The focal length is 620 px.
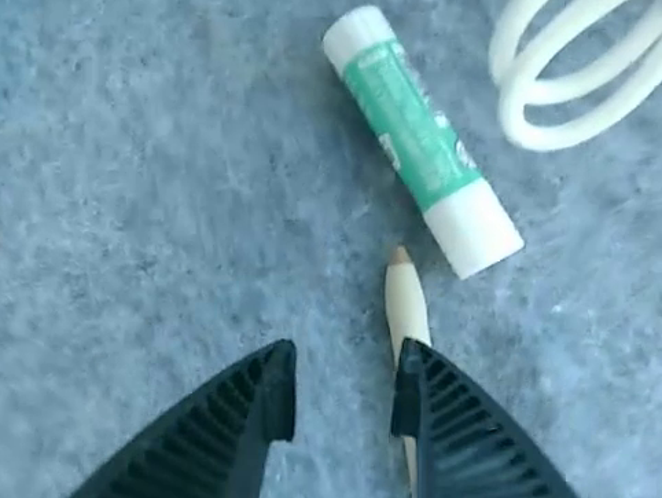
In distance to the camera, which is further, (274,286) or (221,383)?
(274,286)

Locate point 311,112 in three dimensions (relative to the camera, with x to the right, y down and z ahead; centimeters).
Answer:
(-0.6, -4.1, 18.4)

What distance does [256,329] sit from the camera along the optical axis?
16.8cm

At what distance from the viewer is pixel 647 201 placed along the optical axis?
0.184 m

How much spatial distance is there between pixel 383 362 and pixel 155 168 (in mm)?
84

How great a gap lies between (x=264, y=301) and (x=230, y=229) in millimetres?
23

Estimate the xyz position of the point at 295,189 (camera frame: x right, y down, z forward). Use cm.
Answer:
(-1.0, -1.7, 17.8)

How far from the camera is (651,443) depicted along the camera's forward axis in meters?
0.168

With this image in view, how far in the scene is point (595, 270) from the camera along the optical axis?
0.179 meters

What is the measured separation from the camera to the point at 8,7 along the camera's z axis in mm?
184

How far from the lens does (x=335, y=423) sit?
0.541 ft

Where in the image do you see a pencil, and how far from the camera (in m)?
[405, 306], 0.167 m

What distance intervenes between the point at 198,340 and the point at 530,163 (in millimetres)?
109

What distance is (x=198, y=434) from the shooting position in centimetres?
9.9

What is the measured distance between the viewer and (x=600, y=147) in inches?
7.38

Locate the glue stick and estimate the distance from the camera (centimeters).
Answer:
[419, 141], 16.5 centimeters

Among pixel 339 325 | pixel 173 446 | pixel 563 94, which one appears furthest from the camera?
pixel 339 325

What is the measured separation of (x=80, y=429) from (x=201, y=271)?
50mm

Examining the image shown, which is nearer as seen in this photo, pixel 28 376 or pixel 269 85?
pixel 28 376
